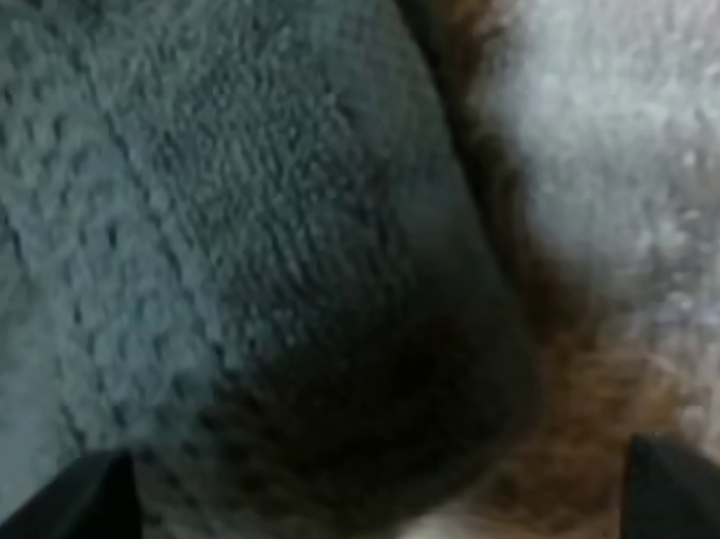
Q: Can you measure pixel 665,507 to pixel 516,208?
A) 220 mm
B) 129 mm
C) 75 mm
A: C
Q: What's the depth to pixel 652,46?
A) 155 mm
B) 333 mm
A: A
Q: Pixel 516,208 vs pixel 218,205: is the first one farther from the camera?
A) Yes
B) No
A: A
